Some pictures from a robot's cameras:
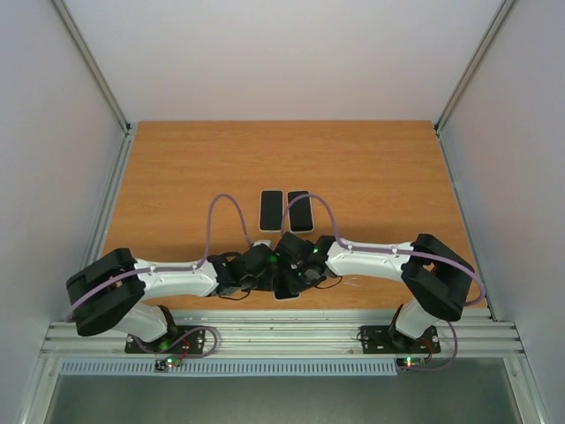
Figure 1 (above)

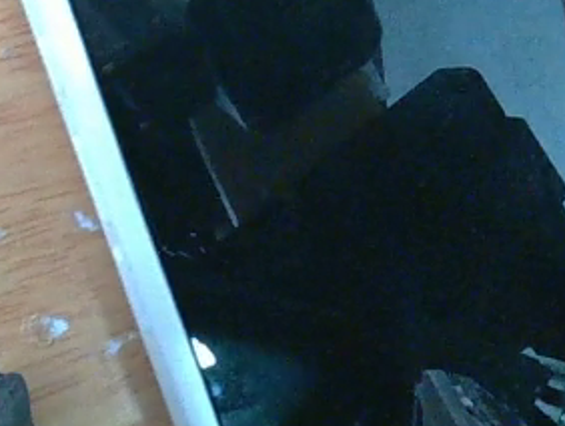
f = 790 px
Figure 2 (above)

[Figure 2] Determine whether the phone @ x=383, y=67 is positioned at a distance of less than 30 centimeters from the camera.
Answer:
yes
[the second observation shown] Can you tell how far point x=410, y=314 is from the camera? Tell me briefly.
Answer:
About 11.0 centimeters from the camera.
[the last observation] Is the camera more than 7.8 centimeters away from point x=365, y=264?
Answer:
yes
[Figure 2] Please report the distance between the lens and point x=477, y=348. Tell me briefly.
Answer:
Close to 11.6 centimeters.
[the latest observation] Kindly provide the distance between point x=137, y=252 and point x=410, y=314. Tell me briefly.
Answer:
About 4.0 centimeters, straight-line.
